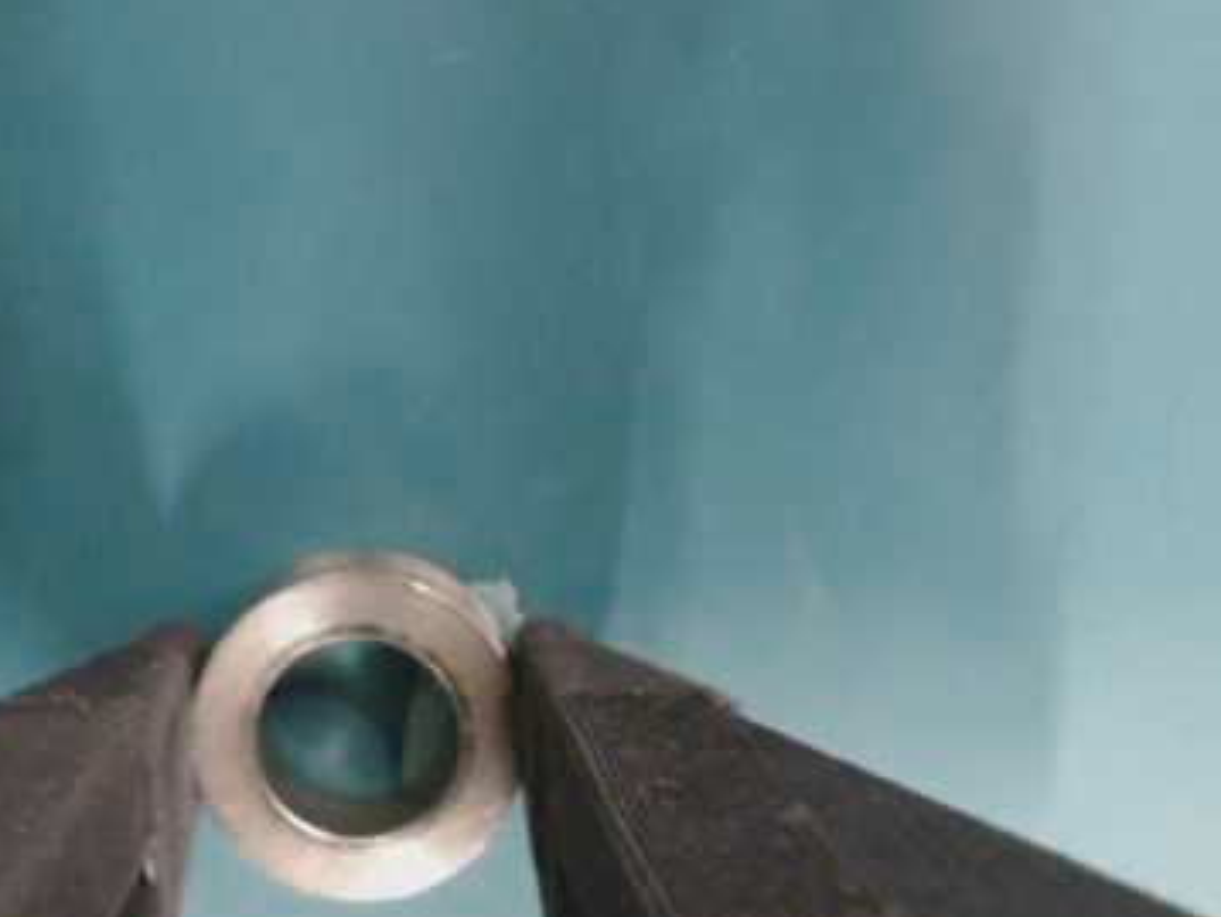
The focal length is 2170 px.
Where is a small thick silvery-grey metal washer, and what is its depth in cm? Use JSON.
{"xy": [400, 601], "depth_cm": 14.0}
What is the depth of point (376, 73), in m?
0.14
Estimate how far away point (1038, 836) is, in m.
0.15
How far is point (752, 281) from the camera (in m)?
0.14
